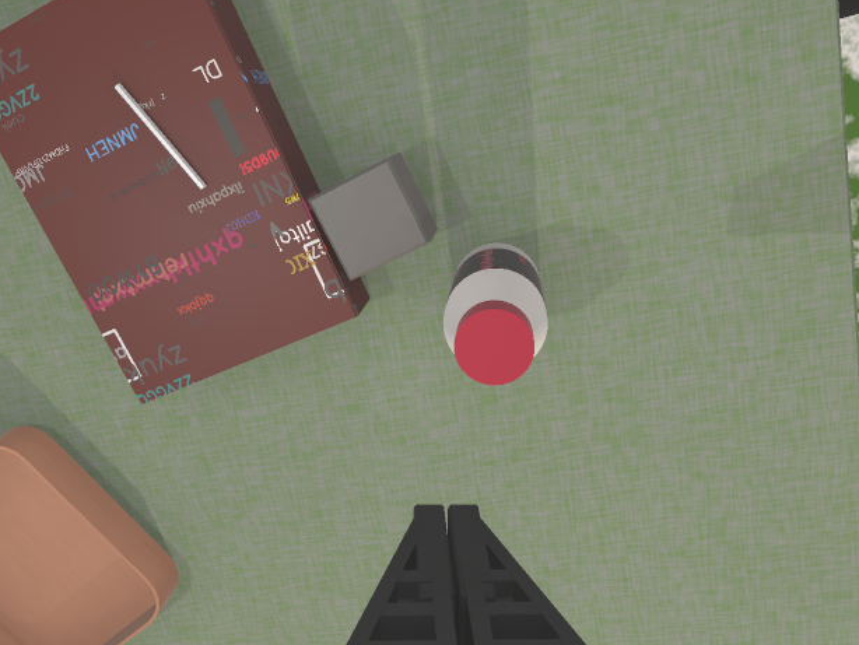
Input: What forward advance puts the fingertips level with the book?
Output: Around 22.5 centimetres to go.
Input: What forward advance puts the fingertips level with the tray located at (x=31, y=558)?
Output: Around 26.3 centimetres to go.
Input: What forward advance puts the fingertips level with the bottle?
Output: Around 13.3 centimetres to go.
Input: What forward advance puts the fingertips level with the driver bit?
Output: Around 22.0 centimetres to go.
